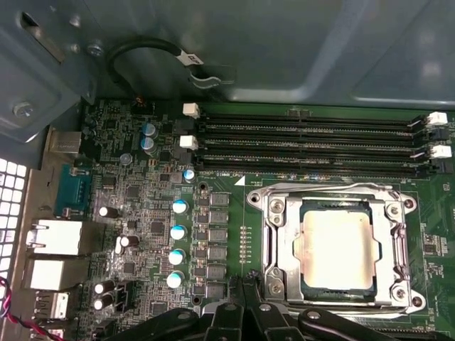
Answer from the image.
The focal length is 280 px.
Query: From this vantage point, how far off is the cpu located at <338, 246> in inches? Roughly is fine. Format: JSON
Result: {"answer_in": 6}
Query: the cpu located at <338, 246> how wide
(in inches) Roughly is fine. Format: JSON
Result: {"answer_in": 2}
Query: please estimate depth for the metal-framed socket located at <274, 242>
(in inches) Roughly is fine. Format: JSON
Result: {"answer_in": 6}
